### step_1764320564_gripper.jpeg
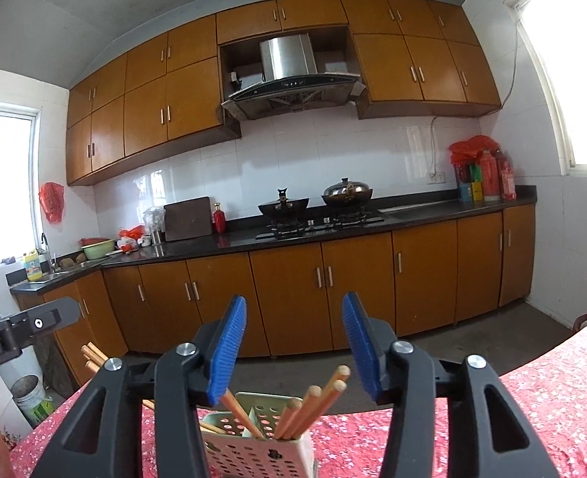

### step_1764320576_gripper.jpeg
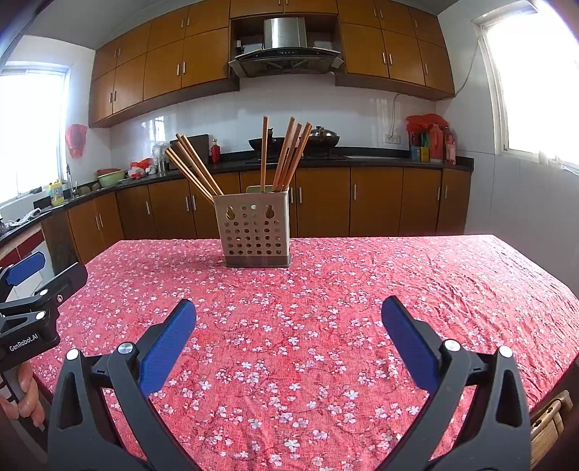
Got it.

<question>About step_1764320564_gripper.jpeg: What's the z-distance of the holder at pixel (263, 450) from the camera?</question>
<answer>about 0.6 feet</answer>
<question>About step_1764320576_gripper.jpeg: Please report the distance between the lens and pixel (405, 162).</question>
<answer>about 4.9 feet</answer>
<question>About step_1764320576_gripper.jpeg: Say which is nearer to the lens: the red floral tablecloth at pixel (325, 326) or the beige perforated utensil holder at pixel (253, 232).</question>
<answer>the red floral tablecloth</answer>
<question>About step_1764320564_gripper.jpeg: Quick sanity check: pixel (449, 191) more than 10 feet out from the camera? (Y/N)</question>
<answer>N</answer>
